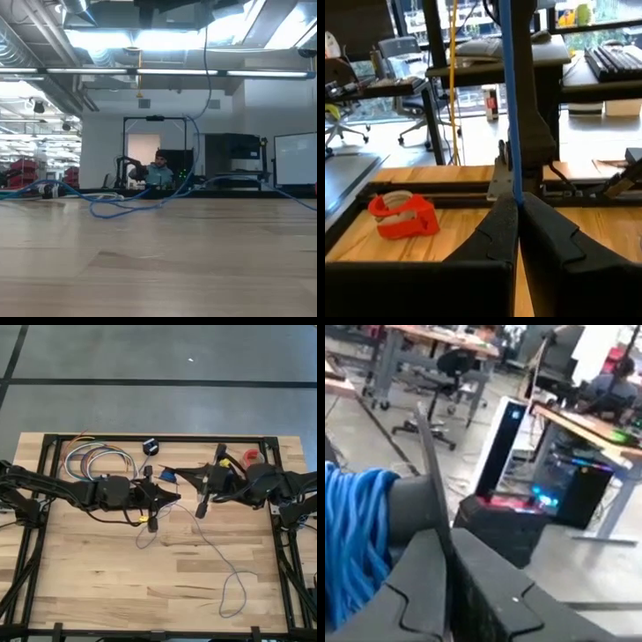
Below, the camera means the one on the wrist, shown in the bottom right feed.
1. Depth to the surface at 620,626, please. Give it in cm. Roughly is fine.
Roughly 243 centimetres.
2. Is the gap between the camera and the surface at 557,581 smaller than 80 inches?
No.
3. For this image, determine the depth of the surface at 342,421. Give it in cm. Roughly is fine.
Roughly 397 centimetres.
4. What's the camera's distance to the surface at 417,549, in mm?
Roughly 86 millimetres.
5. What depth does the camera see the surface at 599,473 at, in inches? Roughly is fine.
Roughly 130 inches.
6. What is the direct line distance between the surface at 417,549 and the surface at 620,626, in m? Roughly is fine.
Roughly 2.56 metres.
